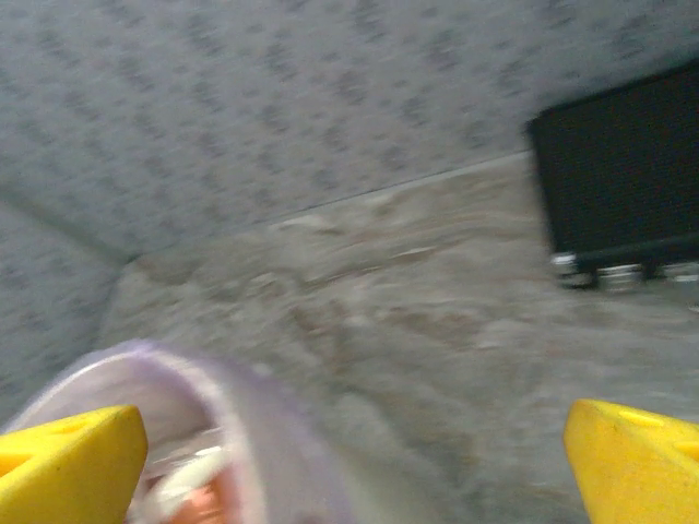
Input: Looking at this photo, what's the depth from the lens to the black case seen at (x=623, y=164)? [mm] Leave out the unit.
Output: 401
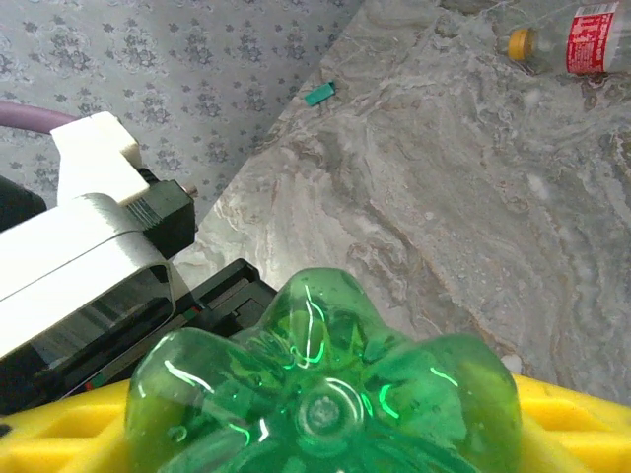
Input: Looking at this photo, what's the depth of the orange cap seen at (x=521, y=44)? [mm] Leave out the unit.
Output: 410
